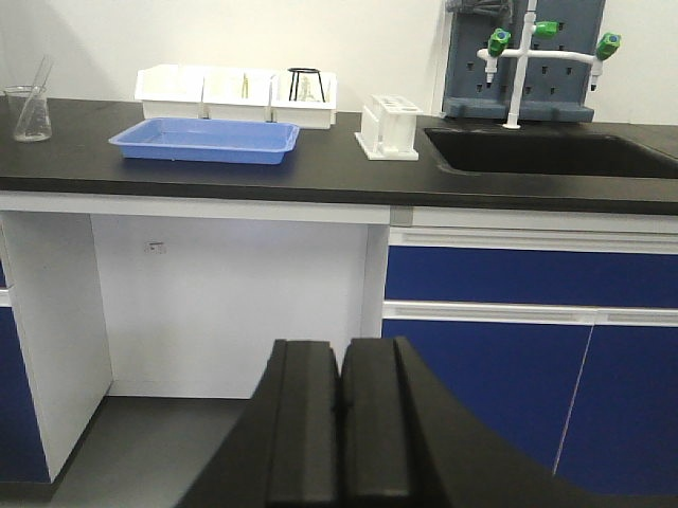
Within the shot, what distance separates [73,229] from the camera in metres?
1.159

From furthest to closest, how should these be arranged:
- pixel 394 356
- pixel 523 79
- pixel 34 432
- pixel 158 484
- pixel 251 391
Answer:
pixel 251 391 > pixel 523 79 > pixel 158 484 > pixel 34 432 > pixel 394 356

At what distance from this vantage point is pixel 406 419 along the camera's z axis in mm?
89

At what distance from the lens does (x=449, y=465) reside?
0.071 metres

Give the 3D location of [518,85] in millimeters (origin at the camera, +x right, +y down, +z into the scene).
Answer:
(462, -398, 1349)

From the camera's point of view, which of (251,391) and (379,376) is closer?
(379,376)

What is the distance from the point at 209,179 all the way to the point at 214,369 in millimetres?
731

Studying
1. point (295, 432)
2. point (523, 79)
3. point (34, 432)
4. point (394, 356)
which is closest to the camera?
point (295, 432)

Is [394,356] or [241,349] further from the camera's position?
[241,349]

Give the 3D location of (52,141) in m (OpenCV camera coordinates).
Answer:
(-0.568, -0.194, 1.035)

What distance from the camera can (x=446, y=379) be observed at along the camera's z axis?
3.264ft

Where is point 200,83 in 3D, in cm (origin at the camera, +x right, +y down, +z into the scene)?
(-33.1, -37.2, 124.2)

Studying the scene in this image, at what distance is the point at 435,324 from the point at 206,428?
732 mm

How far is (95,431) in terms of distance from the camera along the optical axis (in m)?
1.323

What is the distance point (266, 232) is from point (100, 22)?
29.71 inches

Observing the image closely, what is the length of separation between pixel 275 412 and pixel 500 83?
1.533 meters

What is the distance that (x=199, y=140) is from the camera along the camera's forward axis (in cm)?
111.5

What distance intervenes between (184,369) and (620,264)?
108.6 cm

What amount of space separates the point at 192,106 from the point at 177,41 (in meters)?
0.313

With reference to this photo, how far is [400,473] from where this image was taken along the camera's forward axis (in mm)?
78

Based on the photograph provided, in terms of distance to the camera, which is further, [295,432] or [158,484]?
[158,484]

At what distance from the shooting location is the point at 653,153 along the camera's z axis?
119.6cm

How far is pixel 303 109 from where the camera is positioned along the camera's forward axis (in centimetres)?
124.6
